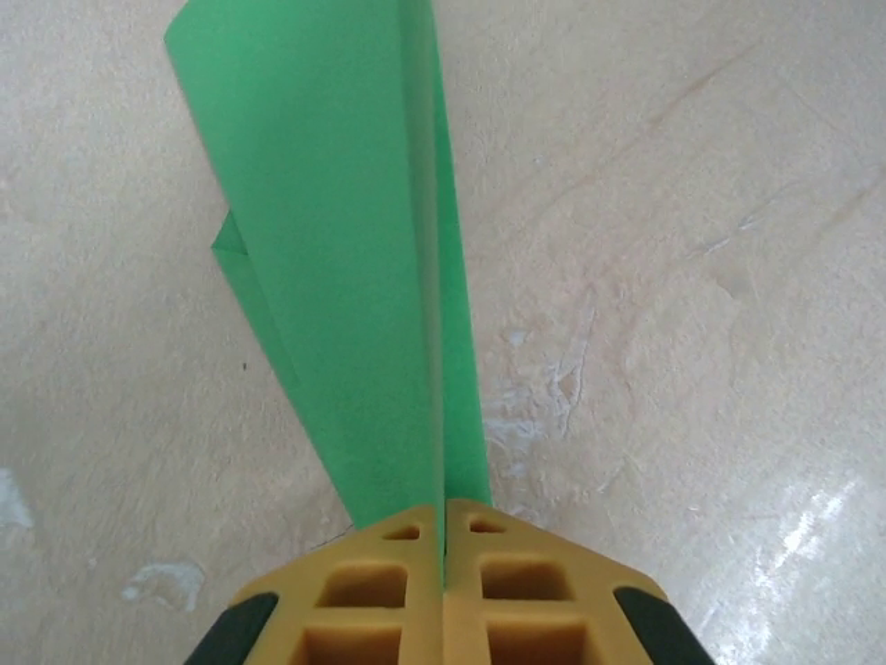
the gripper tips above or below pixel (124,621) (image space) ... Above.
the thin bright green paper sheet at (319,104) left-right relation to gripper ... Left.
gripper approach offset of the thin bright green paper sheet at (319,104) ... 7 cm.
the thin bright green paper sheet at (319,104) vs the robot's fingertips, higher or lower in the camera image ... Higher.
